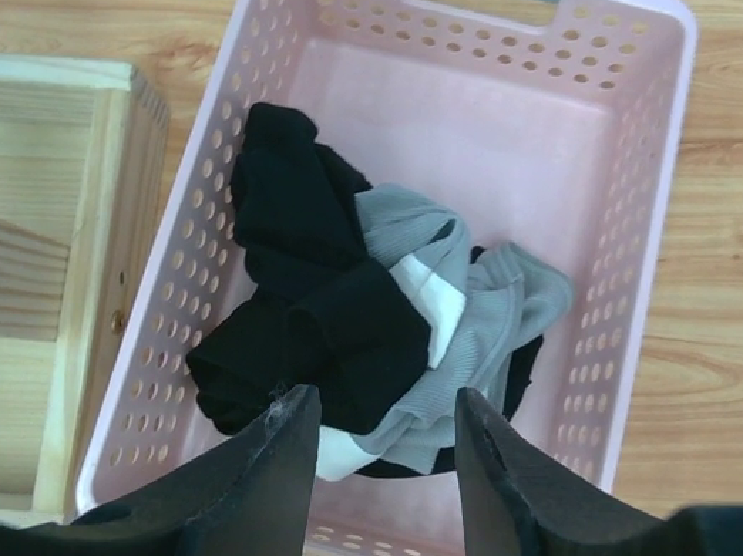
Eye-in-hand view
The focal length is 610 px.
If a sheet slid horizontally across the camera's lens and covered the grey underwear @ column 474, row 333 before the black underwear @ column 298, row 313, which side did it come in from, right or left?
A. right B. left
A.
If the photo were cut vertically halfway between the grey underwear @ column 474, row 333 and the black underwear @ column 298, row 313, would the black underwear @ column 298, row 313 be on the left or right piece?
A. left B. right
A.
